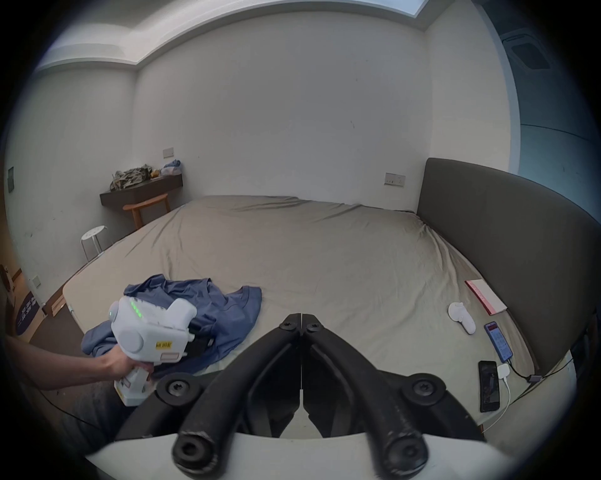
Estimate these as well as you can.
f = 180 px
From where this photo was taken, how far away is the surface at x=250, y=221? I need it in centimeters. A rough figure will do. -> In this image, the depth of the surface at x=250, y=221 is roughly 101 cm.
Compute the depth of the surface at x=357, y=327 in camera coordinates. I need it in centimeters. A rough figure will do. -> The camera is separated from the surface at x=357, y=327 by 41 cm.
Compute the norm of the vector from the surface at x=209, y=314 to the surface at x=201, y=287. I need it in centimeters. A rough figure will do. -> Going straight from the surface at x=209, y=314 to the surface at x=201, y=287 covers 13 cm.
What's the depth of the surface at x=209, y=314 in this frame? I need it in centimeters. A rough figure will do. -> Along the camera's viewing axis, the surface at x=209, y=314 is 38 cm out.
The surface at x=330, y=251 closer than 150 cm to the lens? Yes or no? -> Yes
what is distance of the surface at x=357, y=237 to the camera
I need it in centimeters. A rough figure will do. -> Seen from the camera, the surface at x=357, y=237 lies at a depth of 87 cm.
